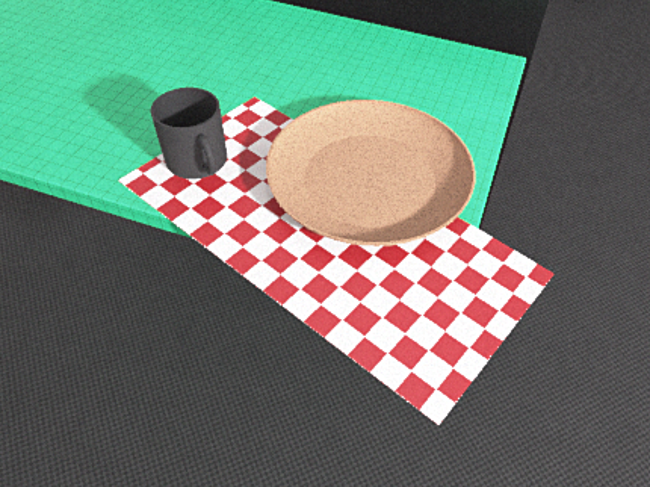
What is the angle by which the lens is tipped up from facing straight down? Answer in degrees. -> 40
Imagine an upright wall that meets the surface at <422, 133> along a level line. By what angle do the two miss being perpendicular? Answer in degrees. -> 24
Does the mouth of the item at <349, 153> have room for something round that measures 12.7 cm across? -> Yes
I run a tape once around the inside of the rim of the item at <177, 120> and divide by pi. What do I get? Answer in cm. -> 7.7
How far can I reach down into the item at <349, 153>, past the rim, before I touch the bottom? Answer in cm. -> 2.6
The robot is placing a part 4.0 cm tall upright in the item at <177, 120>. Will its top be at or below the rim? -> Yes
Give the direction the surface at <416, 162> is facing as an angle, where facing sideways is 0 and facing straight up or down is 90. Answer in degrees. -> 89
